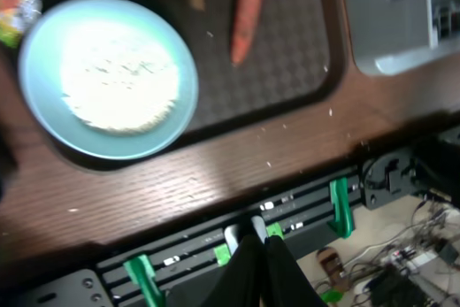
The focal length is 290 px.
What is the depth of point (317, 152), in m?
0.345
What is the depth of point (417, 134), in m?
0.384
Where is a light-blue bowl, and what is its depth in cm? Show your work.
Position in the image: (112, 10)
Endpoints: (73, 148), (143, 7)
Apparent size = √((143 − 73)² + (148 − 7)²) = 157 px
Real size ≈ 11.9 cm
Depth = focal length × real size / apparent size = 290 × 11.9 / 157 = 22.0 cm
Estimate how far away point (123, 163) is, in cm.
26.8
